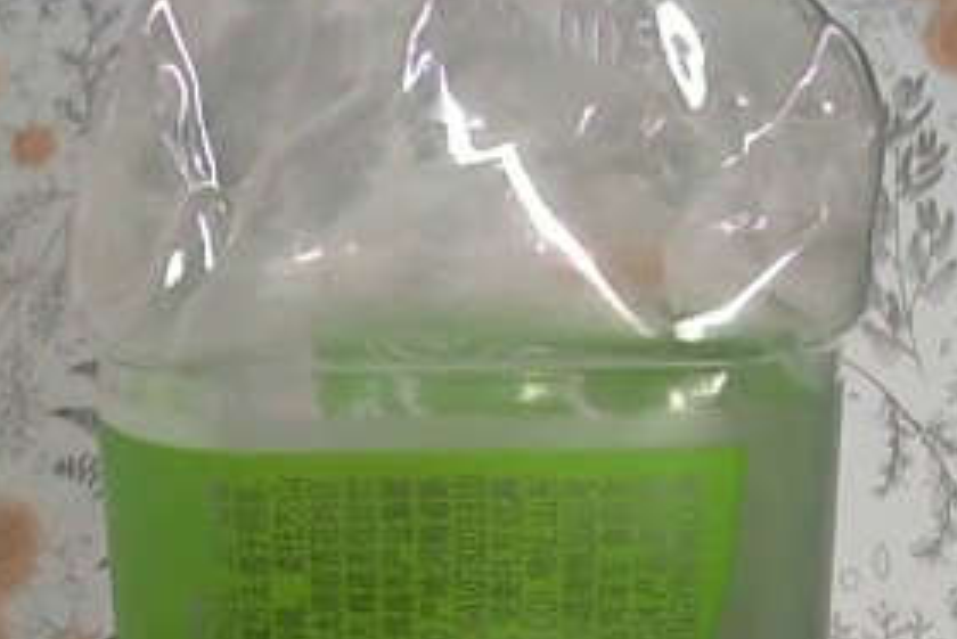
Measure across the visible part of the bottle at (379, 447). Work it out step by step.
Actual span ~ 4.8 cm
Edge pixels: (104, 447), (835, 447)
Span in the image = 835 - 104 = 731 px
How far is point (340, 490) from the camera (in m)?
0.079
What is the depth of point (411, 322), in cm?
7.8
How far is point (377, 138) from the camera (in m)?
0.080
